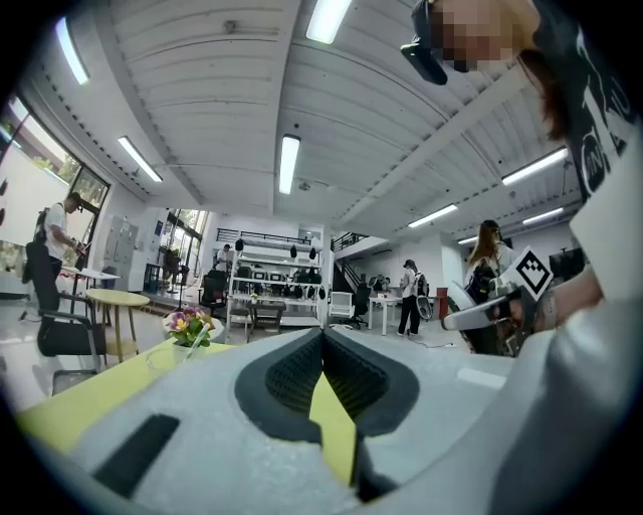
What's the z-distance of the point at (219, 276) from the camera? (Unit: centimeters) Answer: Roughly 314.3 centimeters.
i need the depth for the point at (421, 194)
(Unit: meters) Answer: It's about 2.727 meters away.
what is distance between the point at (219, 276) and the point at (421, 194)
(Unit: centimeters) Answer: 482.6 centimeters
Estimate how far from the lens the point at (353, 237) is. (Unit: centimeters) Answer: That's 552.9 centimeters.
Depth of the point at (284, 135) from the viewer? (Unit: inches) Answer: About 55.4 inches from the camera.
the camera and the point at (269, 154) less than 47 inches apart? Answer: no
